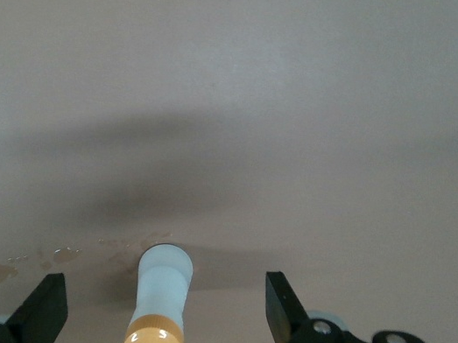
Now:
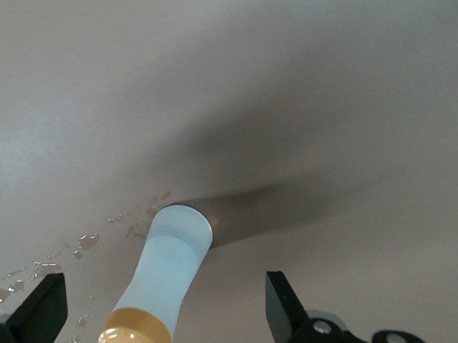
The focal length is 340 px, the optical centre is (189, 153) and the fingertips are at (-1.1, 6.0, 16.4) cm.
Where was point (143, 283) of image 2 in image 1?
[159, 298]
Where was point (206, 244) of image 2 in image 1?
[189, 283]
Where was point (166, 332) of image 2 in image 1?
[182, 340]
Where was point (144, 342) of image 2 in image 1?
out of view
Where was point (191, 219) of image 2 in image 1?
[183, 258]
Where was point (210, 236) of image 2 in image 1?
[191, 279]
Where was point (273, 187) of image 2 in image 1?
[248, 253]
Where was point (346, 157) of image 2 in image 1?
[308, 245]
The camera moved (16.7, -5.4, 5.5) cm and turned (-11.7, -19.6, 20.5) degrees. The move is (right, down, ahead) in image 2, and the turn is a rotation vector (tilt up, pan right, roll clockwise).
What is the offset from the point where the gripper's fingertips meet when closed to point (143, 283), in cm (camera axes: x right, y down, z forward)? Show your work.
Same point in image 1: (159, 298)
Lens distortion: small
Without the rotation = (159, 298) rotated by (11.7, 19.6, -20.5) degrees = (314, 208)
Parallax in x = 314 - 143 = 171 px
Pixels from centre = 314 - 189 = 125 px
Depth = (focal length × move right - pixels from centre × move ahead) / parallax = (340 × 16.7 - 125 × 5.5) / 171 = (5678 - 687.5) / 171 = 4990.5 / 171 = 29.2 cm
Right of the camera = (x - centre x) × depth / focal length = (143 - 189) × 29.2 / 340 = -4.0 cm
Down from the camera = (y - centre y) × depth / focal length = (283 - 153) × 29.2 / 340 = 11.2 cm
Offset = (right, down, depth) - fingertips = (-4.0, 11.2, 29.2) - (-1.1, 6.0, 16.4) = (-2.9, 5.2, 12.8) cm
Between the fingers? no
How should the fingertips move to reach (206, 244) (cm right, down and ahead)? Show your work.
Same point in image 1: (189, 283)
Lens distortion: small
Without the rotation = (189, 283) rotated by (11.7, 19.6, -20.5) degrees = (340, 187)
Parallax in x = 340 - 206 = 134 px
Pixels from centre = 340 - 189 = 151 px
Depth = (focal length × move right - pixels from centre × move ahead) / parallax = (340 × 16.7 - 151 × 5.5) / 134 = (5678 - 830.5) / 134 = 4847.5 / 134 = 36.2 cm
Right of the camera = (x - centre x) × depth / focal length = (206 - 189) × 36.2 / 340 = 1.8 cm
Down from the camera = (y - centre y) × depth / focal length = (244 - 153) × 36.2 / 340 = 9.7 cm
Offset = (right, down, depth) - fingertips = (1.8, 9.7, 36.2) - (-1.1, 6.0, 16.4) = (2.9, 3.7, 19.8) cm
Between the fingers? no
